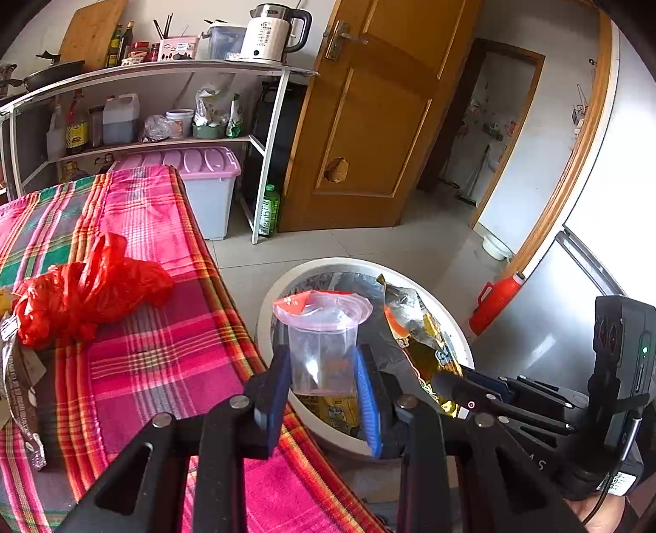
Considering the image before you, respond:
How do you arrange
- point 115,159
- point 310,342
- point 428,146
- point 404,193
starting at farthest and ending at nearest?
point 404,193 → point 428,146 → point 115,159 → point 310,342

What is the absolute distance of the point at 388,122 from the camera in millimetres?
1062

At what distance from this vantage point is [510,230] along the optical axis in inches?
74.93

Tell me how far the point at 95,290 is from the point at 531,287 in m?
0.714

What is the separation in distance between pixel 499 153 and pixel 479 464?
380.0 centimetres

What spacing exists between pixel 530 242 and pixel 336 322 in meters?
1.135

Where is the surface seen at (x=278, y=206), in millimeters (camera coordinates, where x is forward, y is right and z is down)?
(1109, -212, -263)

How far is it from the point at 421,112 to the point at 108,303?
140.6 cm

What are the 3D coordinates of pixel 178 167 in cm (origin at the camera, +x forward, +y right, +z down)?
(79.6, -54.2, -37.3)

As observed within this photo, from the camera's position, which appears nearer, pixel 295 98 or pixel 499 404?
pixel 499 404

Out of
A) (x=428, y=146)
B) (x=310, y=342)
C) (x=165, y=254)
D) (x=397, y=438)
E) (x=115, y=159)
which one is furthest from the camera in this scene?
(x=428, y=146)

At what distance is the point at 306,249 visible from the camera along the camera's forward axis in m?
1.167

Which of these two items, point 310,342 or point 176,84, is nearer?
point 310,342

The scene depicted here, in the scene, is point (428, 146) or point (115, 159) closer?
point (115, 159)

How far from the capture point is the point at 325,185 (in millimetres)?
1152

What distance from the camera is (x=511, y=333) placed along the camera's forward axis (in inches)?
20.47

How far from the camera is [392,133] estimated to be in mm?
1118

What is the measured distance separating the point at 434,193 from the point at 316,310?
2.983m

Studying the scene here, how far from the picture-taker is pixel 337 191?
1206 millimetres

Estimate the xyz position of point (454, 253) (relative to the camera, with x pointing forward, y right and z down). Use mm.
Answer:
(1646, 868, -101)

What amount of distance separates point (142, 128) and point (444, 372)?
1.246 metres

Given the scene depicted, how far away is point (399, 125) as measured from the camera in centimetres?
110.4

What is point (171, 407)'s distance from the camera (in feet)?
0.356
